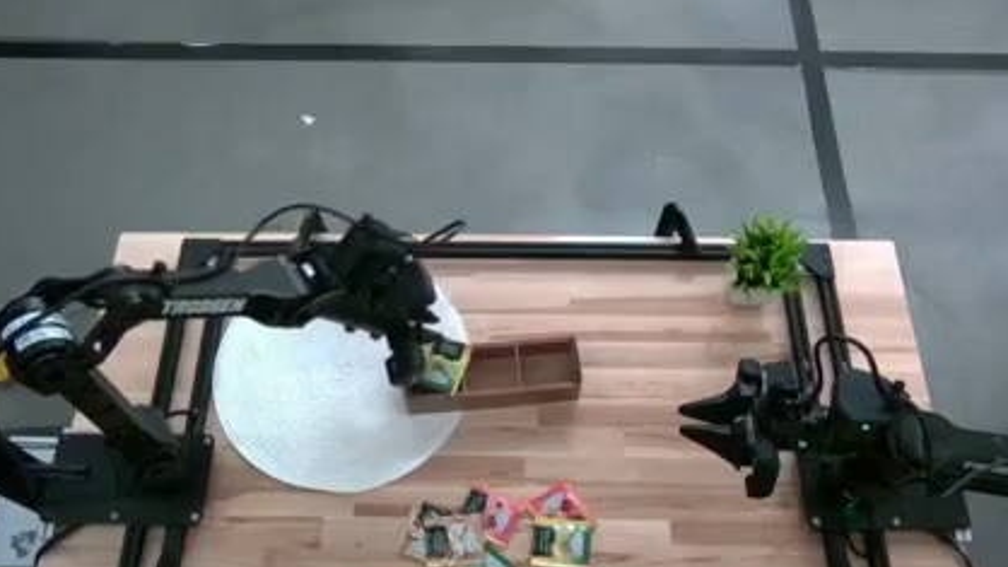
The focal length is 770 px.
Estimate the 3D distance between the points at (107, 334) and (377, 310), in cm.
31.4
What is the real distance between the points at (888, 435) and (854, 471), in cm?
9.3
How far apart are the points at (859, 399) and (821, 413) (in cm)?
7.7
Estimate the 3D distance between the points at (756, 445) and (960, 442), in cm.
23.7
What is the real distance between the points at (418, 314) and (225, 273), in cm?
30.5
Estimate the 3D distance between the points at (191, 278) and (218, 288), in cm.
2.6
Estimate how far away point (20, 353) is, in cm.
66.9
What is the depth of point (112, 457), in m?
0.954
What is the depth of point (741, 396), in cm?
91.3
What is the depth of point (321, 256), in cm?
87.3
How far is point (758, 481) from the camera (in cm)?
82.9
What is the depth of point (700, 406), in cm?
92.0
